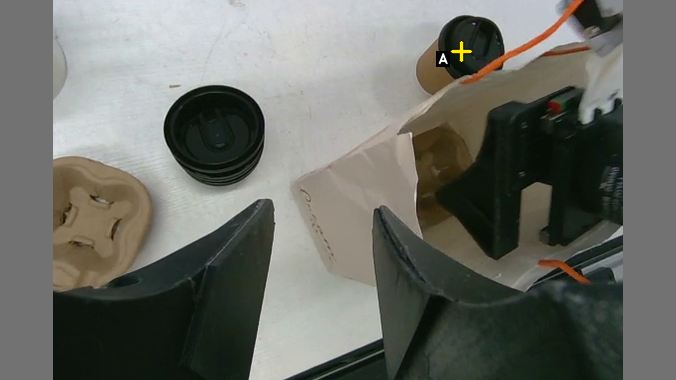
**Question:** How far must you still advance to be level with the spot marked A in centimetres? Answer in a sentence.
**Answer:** Only counting the approach direction, the spot marked A is forward of the fingertip plane by 30.3 cm.

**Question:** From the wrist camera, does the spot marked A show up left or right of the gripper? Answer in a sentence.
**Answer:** The spot marked A is positioned to the gripper's right.

